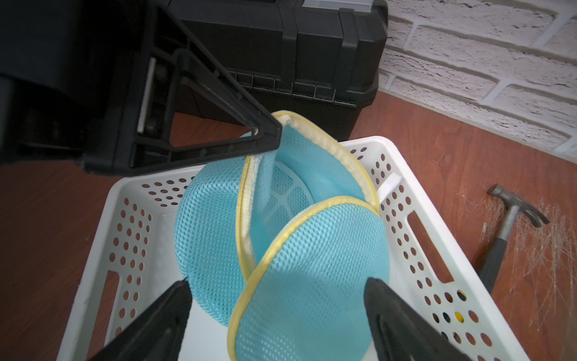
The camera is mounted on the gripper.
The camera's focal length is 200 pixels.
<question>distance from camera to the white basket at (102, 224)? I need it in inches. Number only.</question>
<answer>7.9</answer>
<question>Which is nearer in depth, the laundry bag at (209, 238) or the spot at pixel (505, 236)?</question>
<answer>laundry bag at (209, 238)</answer>
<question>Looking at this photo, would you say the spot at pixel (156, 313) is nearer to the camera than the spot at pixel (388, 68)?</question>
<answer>Yes.</answer>
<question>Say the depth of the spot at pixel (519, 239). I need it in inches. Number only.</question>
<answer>10.6</answer>
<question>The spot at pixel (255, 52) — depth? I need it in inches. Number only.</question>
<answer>10.1</answer>
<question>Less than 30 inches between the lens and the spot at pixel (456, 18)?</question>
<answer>Yes.</answer>
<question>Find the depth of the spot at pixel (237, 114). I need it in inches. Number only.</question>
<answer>4.7</answer>
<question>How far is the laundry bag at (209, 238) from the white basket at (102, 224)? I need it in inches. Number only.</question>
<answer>5.4</answer>
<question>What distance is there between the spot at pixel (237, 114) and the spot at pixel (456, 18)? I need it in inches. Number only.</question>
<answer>16.9</answer>
